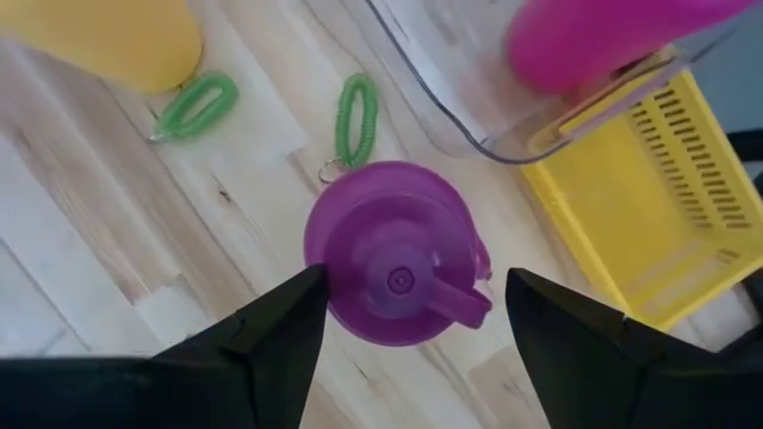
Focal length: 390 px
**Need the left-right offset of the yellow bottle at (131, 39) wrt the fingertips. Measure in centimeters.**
14.2 to the left

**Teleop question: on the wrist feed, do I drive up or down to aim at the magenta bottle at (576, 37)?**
up

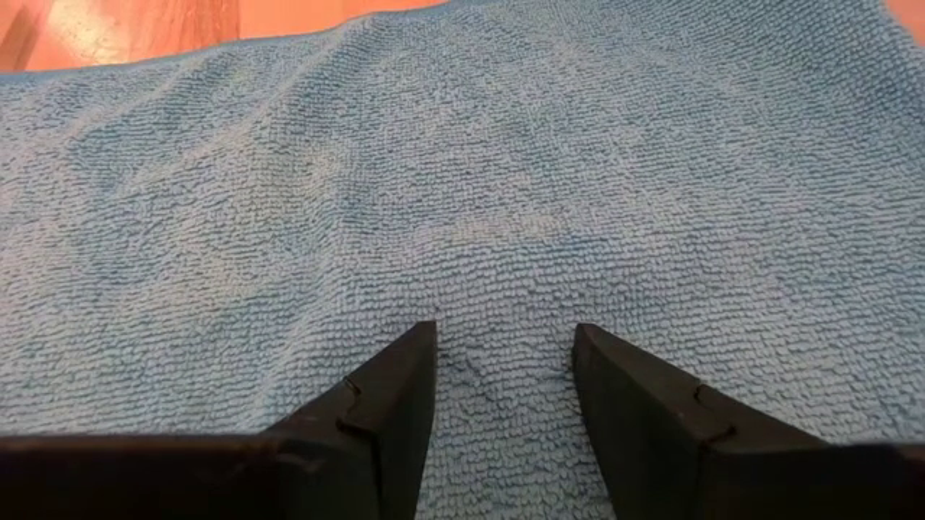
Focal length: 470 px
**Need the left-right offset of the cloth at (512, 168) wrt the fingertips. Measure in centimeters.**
0.3 to the right

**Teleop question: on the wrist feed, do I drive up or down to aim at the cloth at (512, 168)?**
up

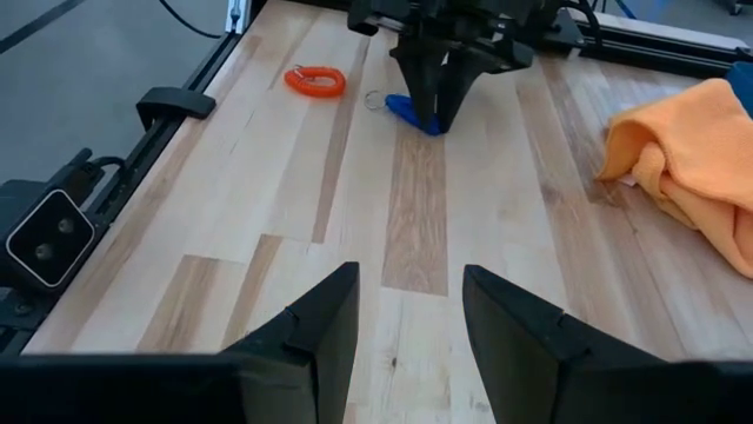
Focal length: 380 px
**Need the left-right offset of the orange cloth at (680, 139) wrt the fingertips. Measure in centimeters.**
24.0 to the right

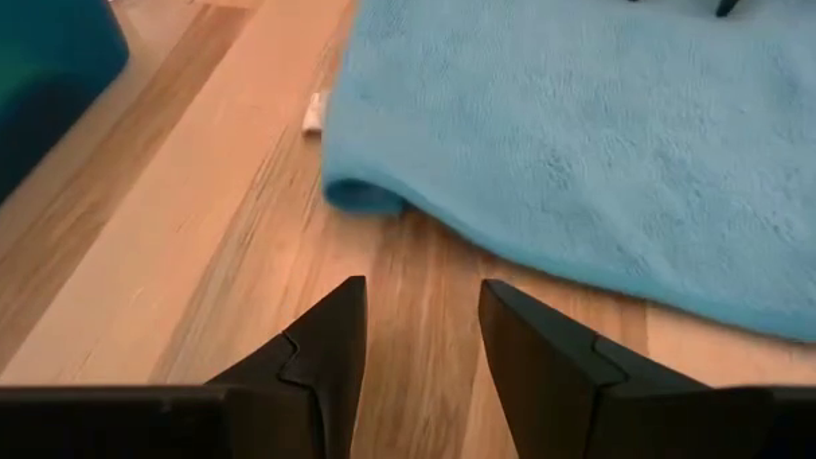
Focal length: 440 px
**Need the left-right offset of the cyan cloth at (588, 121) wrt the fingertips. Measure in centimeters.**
6.6 to the right

